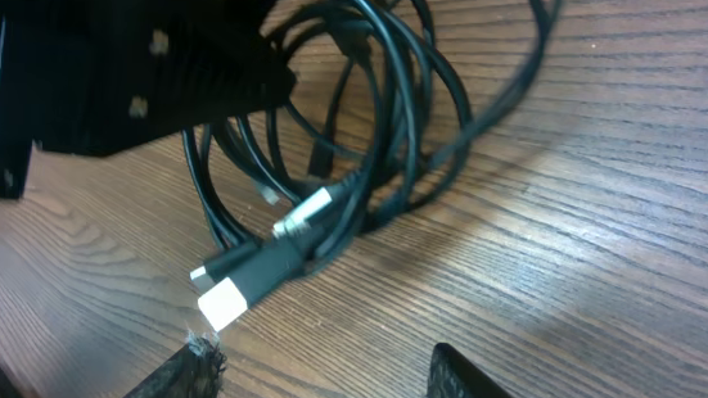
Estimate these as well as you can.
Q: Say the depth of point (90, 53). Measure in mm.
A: Approximately 99mm.
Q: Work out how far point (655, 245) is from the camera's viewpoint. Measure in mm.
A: Approximately 182mm.
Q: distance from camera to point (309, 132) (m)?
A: Approximately 0.278m.
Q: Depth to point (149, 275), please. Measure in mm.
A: Approximately 342mm.
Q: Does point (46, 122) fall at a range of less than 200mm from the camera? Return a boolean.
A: True
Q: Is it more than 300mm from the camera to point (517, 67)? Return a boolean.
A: False
